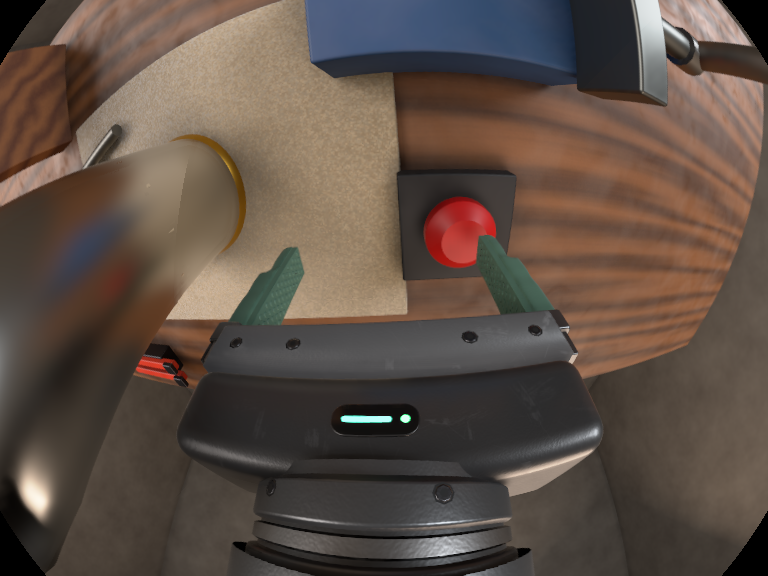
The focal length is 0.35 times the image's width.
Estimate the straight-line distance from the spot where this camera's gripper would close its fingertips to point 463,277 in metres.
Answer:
0.08

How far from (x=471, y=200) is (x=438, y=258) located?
0.05 meters

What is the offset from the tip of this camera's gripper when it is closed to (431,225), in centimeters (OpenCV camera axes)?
(2.9, -2.1, 1.1)

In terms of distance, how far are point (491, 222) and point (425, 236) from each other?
47 millimetres

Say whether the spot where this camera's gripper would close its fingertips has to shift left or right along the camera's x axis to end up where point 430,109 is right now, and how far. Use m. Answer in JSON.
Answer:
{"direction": "right", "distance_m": 0.029}

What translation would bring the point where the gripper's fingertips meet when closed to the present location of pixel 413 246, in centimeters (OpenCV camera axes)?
(2.0, -1.0, 3.4)

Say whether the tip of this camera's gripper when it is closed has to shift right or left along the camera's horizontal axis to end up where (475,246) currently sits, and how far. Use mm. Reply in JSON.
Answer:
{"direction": "right", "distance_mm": 60}

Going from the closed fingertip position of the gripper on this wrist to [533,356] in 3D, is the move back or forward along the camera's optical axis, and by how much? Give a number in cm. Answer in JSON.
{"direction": "back", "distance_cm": 10.1}

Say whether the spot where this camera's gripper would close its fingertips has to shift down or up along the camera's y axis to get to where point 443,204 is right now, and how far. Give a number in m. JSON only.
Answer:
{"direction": "up", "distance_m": 0.035}

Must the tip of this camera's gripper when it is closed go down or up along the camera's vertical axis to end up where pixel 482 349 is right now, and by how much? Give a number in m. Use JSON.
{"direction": "down", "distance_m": 0.037}

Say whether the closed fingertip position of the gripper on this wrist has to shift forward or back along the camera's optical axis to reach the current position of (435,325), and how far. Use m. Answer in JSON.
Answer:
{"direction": "back", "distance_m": 0.087}

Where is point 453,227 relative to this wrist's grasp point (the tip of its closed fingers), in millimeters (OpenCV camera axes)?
(42, -18, 3)

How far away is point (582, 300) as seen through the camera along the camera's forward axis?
0.25 metres

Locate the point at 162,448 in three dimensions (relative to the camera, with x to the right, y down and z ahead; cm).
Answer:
(-191.4, 138.7, 144.3)

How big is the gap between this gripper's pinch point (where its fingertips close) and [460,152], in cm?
9.3

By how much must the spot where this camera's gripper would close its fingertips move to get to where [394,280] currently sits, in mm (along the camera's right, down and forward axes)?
(7, 15, 68)

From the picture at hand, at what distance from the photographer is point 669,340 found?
11.84 inches

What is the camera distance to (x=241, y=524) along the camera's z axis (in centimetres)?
132.8

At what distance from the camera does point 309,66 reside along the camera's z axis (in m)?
0.13

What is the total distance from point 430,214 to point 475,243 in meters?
0.04
